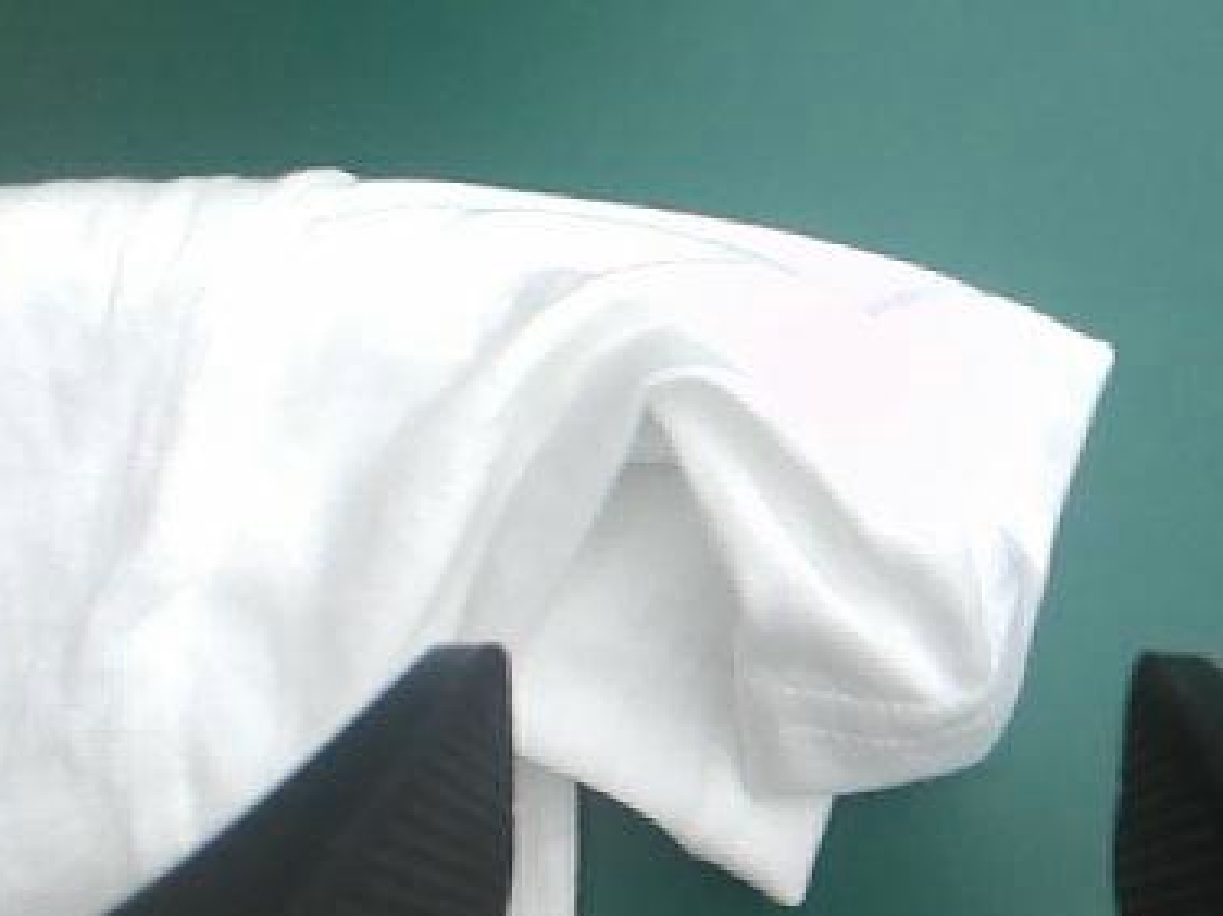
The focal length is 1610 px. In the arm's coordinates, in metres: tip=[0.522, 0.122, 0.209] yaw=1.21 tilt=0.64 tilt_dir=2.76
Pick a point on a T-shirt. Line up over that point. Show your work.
T-shirt: at (141, 467)
Spot straight below the gripper: (793, 778)
Offset right in the image ≈ -0.095 m
Offset up in the image ≈ 0.041 m
Image right, in the arm's axes = (cos(yaw), sin(yaw)) = (cos(1.21), sin(1.21)) = (0.353, 0.936)
Image up, in the arm's axes = (-sin(yaw), cos(yaw)) = (-0.936, 0.353)
Move = offset right * image right + offset up * image up = -0.095 * (0.353, 0.936) + 0.041 * (-0.936, 0.353) = (-0.072, -0.074) m
Target = tip + move = (0.522, 0.122) + (-0.072, -0.074) = (0.450, 0.048) m
Distance to move = sqrt((-0.072)^2 + (-0.074)^2) = 0.103 m
Lined up to begin with (within 0.02 m)? 0.103 >= 0.02, so no
